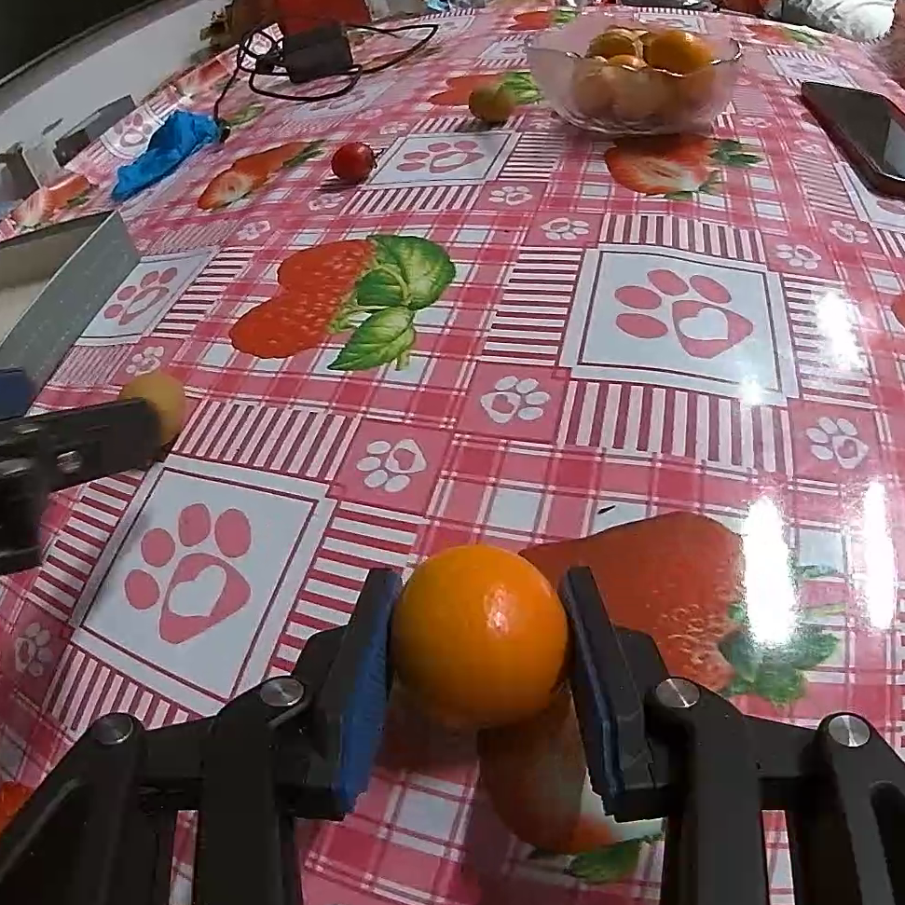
For the large orange at (476, 621), the width is 31 millimeters.
In the comparison between the dark phone at (870, 129) and the large orange at (476, 621), the closer to the camera is the large orange.
The cherry tomato at (352, 162) appears at a camera distance of 269 millimeters.
